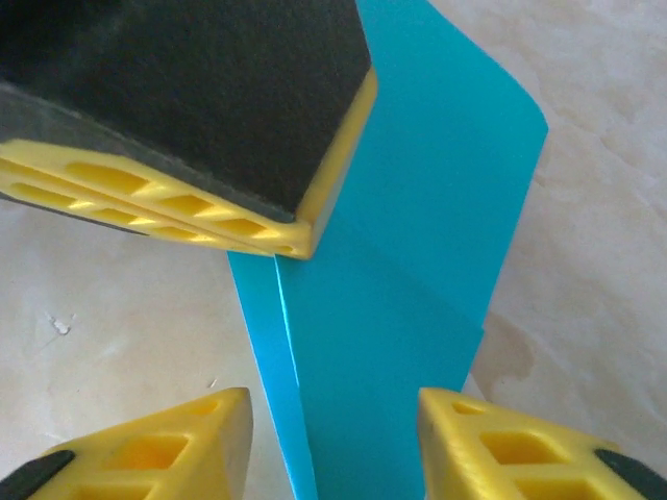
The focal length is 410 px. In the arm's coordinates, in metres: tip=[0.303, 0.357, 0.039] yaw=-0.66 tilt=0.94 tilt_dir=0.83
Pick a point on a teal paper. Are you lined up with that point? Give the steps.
Teal paper: pixel (369, 353)
Going straight down, the gripper lands at: (331, 415)
Gap right in the picture ≈ 0.011 m
Gap up in the picture ≈ 0.016 m
Picture right, in the arm's axes = (cos(yaw), sin(yaw)) = (cos(-0.66), sin(-0.66)) = (0.790, -0.613)
Picture up, in the arm's axes = (-sin(yaw), cos(yaw)) = (0.613, 0.790)
Move = gap right × picture right + gap up × picture up = 0.011 × (0.790, -0.613) + 0.016 × (0.613, 0.790) = (0.018, 0.006) m
Goal = tip + move = (0.303, 0.357) + (0.018, 0.006) = (0.321, 0.363) m
Distance to move = √(0.018² + 0.006²) = 0.019 m
Lined up (within 0.02 m)? 0.019 < 0.02, so yes
